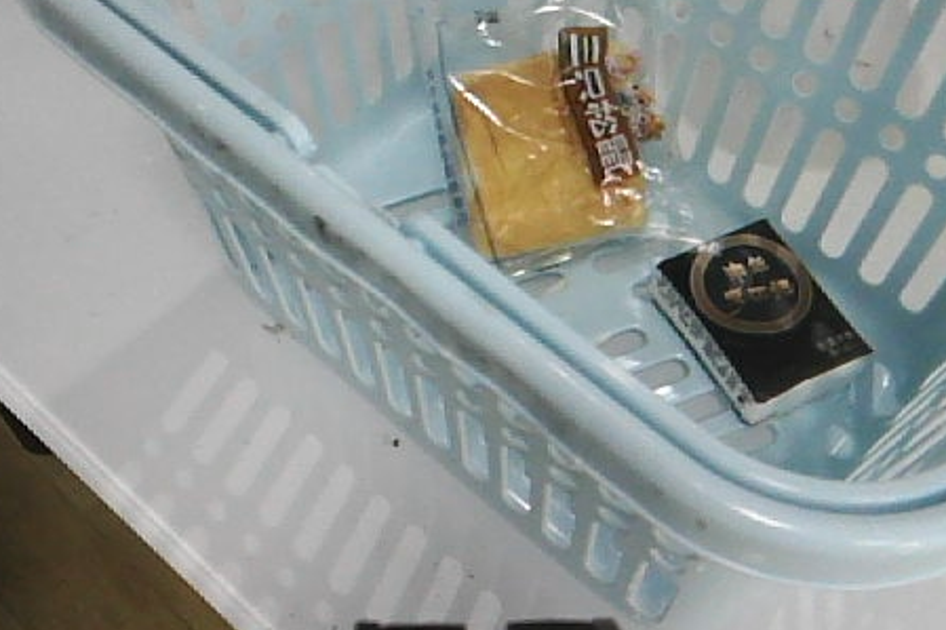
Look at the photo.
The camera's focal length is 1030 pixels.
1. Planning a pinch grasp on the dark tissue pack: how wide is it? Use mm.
Approx. 55 mm
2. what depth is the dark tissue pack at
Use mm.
Approx. 411 mm
